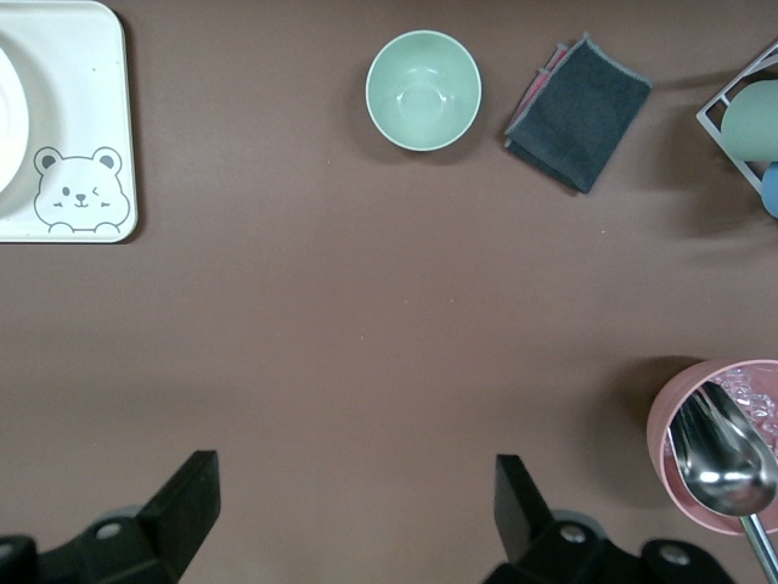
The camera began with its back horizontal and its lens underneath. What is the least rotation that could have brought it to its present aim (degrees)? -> 7
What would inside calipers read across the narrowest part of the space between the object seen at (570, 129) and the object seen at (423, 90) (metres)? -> 0.043
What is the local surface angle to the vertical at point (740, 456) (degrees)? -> 63
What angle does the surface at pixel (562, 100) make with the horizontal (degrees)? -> 4
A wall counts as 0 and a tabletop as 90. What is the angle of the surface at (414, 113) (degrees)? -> 88
